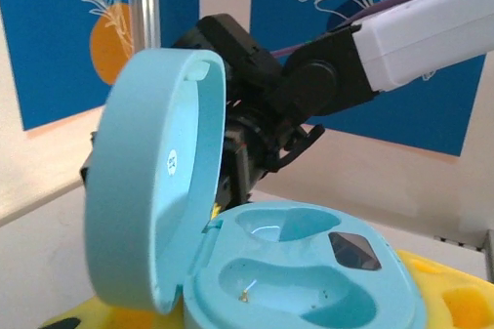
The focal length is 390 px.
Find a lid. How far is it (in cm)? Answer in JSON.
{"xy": [155, 181], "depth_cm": 6.2}
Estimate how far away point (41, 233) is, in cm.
57.5
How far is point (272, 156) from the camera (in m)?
0.305
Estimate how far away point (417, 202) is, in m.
0.717
